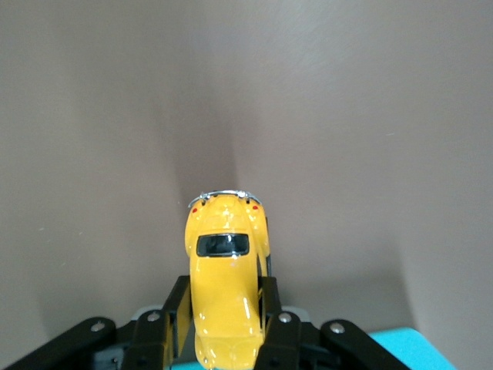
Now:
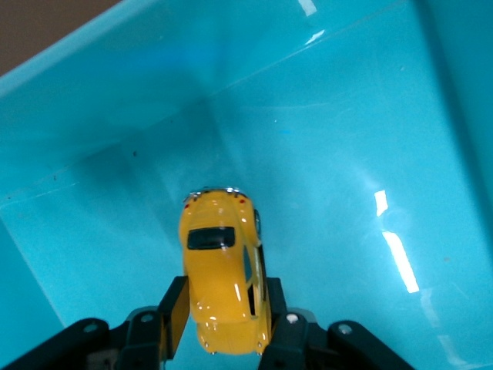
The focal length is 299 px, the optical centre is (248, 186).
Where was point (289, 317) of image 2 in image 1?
on the gripper
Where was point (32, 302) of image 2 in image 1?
out of view
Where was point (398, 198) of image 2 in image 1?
out of view
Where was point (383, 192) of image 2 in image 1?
out of view
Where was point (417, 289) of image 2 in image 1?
out of view
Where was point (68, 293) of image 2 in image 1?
out of view
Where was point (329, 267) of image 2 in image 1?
out of view
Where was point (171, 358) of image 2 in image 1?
on the gripper
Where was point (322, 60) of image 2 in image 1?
hidden
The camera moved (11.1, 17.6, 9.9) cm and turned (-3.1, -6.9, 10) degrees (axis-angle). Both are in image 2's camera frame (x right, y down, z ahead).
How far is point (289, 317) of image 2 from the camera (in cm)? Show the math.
Match in image 1: it moves with the camera, so can't triangulate
Estimated depth: about 11.6 cm
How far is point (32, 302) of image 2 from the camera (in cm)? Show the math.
Match in image 1: out of view, so can't triangulate
Estimated depth: about 20.9 cm
